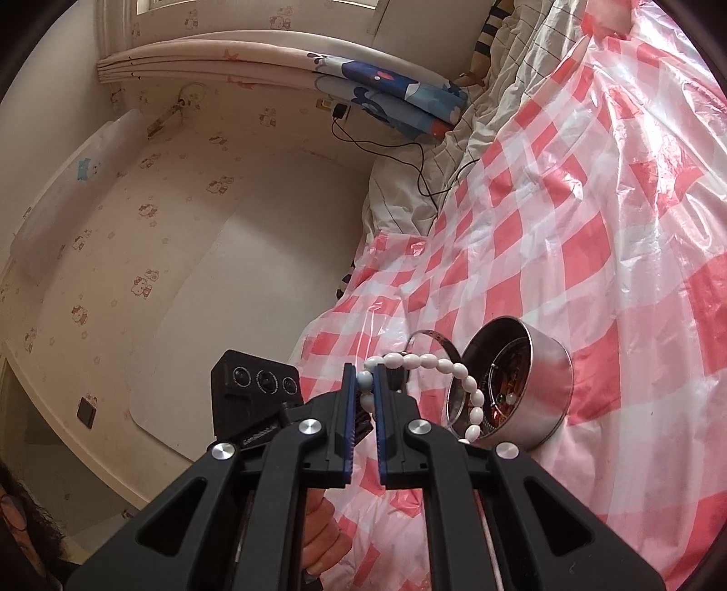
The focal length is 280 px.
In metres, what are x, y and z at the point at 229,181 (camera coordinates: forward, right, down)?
(1.035, -0.597, -0.542)

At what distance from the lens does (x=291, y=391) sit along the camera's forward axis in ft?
0.814

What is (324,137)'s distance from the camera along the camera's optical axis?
1.097 metres

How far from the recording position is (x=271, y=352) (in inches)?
32.78

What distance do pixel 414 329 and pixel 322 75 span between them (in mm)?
803

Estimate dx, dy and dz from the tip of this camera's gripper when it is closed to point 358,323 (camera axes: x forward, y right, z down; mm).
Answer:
(455, -16, 1)

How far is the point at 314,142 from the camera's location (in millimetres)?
1134

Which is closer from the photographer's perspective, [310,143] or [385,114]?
[385,114]

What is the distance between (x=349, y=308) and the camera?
0.636 m

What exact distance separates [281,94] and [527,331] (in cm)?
131.5

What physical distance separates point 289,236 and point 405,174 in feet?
1.603

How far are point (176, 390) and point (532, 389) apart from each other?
91.2 centimetres

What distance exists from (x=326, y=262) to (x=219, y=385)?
32.55 inches

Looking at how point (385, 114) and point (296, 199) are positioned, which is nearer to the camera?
point (385, 114)

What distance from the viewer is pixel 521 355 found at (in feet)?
0.637

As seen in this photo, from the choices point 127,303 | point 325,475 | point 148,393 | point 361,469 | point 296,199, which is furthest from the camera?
point 296,199

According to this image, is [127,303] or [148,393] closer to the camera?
[148,393]

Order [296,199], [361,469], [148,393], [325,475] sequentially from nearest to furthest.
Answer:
[325,475], [361,469], [148,393], [296,199]

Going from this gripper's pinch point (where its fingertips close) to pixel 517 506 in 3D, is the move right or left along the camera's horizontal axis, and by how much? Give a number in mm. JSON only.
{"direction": "right", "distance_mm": 33}

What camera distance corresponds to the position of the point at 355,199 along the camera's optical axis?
114.1 centimetres

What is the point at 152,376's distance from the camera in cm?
68.8

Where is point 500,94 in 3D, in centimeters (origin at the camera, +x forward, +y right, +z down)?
(45.5, 31.4, -49.1)

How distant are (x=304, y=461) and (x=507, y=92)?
686 millimetres

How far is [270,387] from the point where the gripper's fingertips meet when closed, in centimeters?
13.6

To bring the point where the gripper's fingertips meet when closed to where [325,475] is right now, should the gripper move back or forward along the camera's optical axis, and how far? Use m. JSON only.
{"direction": "back", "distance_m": 0.065}

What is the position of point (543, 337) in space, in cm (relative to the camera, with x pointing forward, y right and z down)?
(16.6, 12.5, 2.2)

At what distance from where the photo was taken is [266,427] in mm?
148
